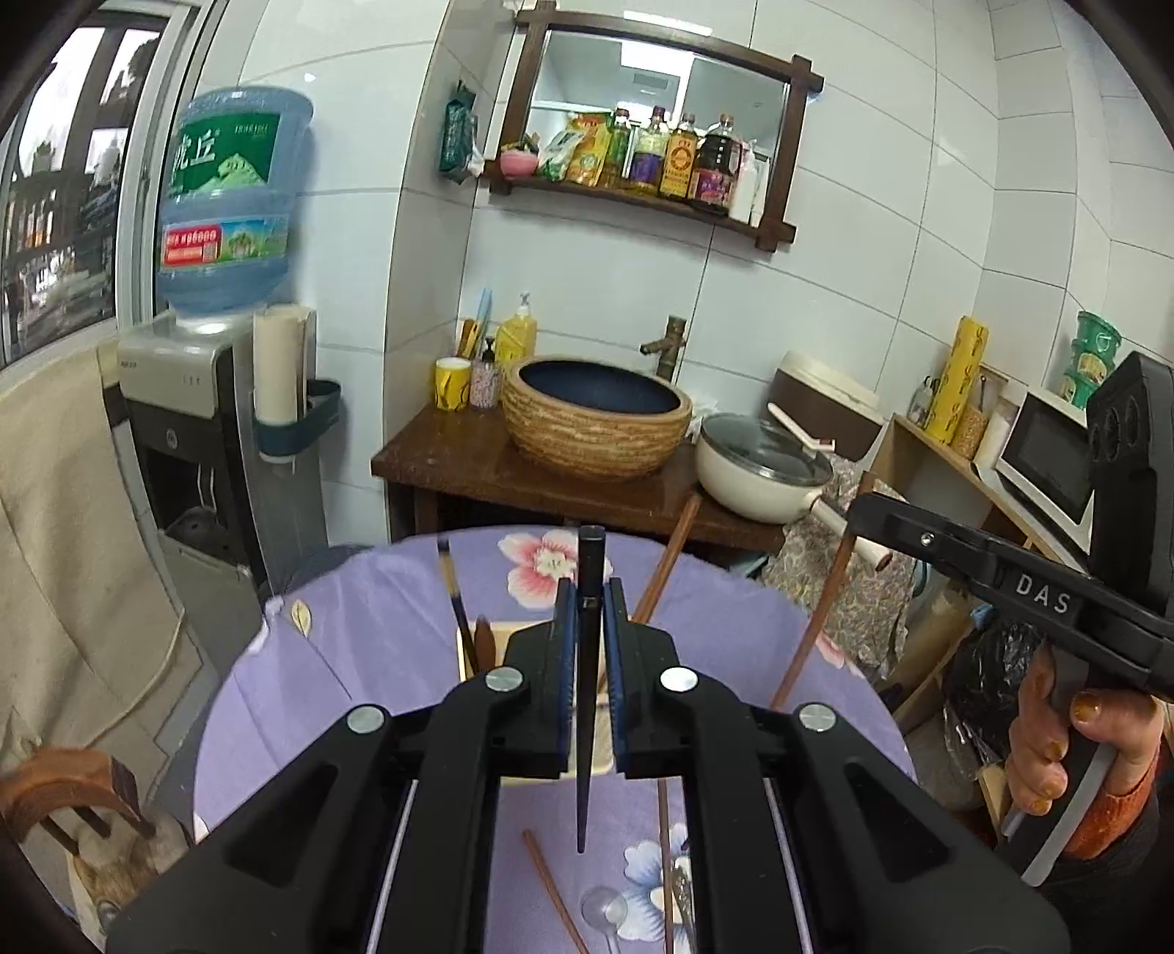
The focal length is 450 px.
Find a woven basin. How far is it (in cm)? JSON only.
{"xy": [585, 419], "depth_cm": 74.6}
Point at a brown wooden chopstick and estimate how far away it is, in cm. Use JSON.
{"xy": [527, 836], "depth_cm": 28.4}
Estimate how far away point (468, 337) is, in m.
1.06
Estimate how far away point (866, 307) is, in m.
1.01
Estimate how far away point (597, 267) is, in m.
1.03
